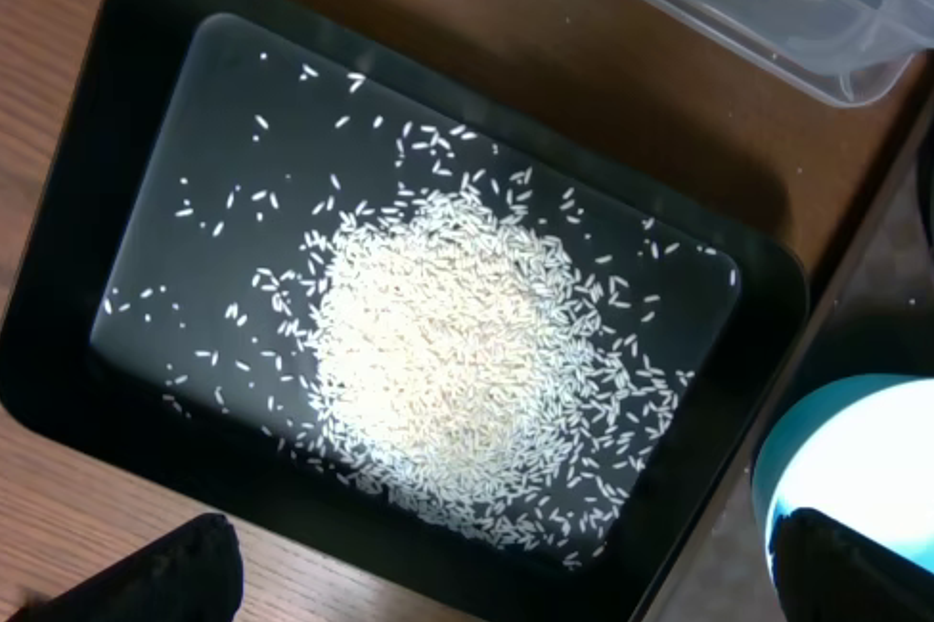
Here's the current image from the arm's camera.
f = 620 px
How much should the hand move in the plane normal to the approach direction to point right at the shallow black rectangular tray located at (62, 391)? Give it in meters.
left by 0.184 m and down by 0.066 m
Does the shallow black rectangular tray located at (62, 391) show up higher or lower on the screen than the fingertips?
higher
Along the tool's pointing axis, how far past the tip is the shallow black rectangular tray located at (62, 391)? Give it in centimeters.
14.8 cm
